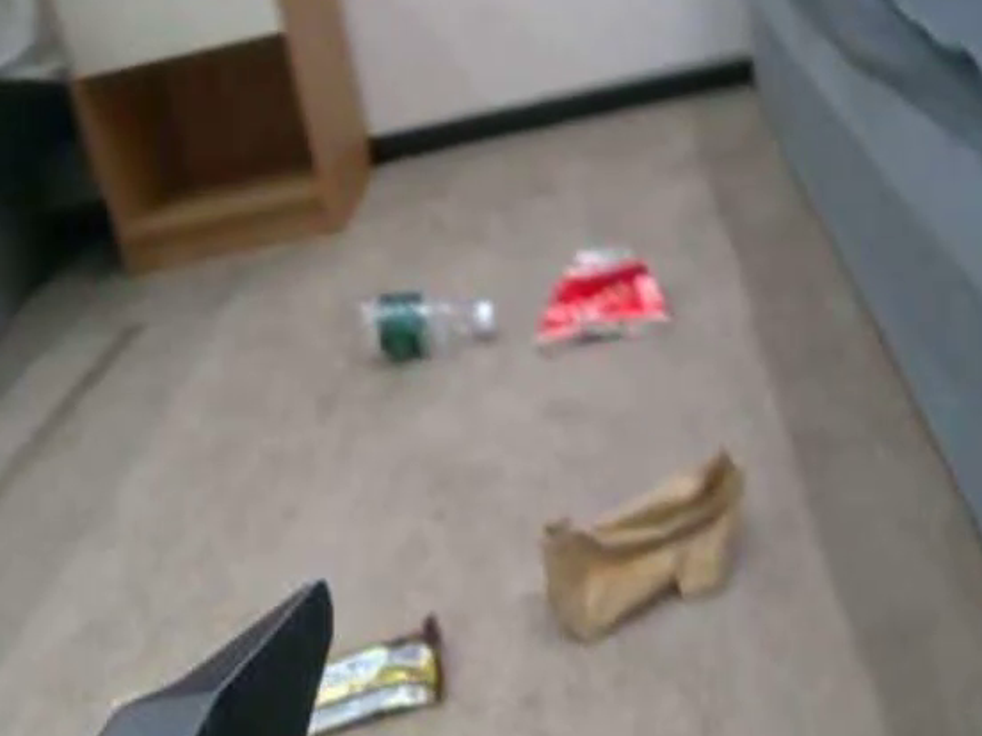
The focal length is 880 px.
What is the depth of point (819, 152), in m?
1.12
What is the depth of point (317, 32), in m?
1.58
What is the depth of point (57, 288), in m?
1.60
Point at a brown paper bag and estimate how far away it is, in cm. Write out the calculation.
Location: (662, 543)
Opposite edges: (548, 592), (736, 514)
Span in pixels = √((736 - 548)² + (592 - 514)²) = 204 px
Physical span ≈ 16.5 cm
Depth = focal length × physical span / span in pixels = 880 × 16.5 / 204 = 71.2 cm
